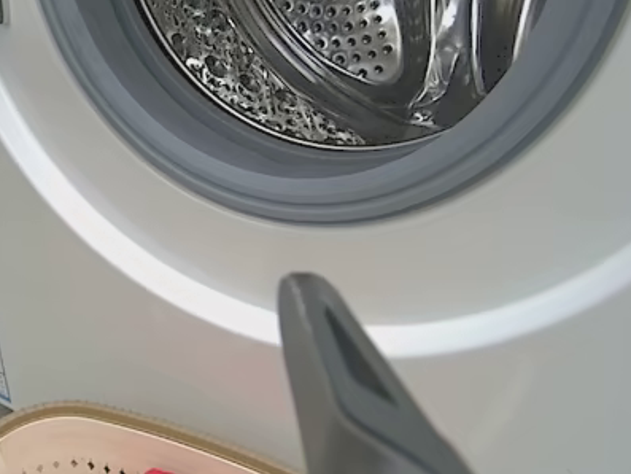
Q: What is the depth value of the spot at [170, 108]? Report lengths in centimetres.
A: I'd say 48.5 centimetres.
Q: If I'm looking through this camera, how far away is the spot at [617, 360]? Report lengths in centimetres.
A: Roughly 40.4 centimetres from the viewpoint.
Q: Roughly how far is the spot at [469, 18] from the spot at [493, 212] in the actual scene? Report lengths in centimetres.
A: Roughly 41.0 centimetres.
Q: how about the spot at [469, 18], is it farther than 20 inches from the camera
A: Yes
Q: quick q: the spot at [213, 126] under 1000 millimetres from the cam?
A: Yes
